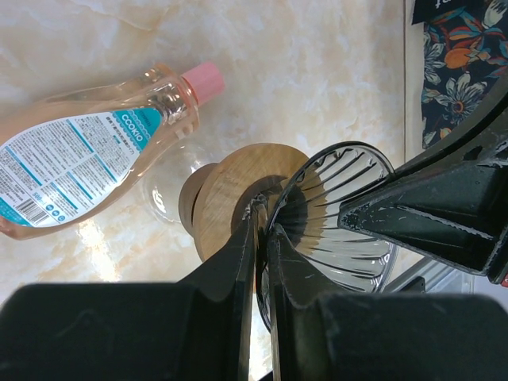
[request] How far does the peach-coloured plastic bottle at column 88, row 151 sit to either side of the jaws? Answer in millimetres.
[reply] left 123 mm
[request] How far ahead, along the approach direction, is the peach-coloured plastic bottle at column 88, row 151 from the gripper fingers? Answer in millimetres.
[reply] 81 mm
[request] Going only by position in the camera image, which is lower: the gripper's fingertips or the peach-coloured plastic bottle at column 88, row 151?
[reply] the gripper's fingertips
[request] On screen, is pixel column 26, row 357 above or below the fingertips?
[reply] below
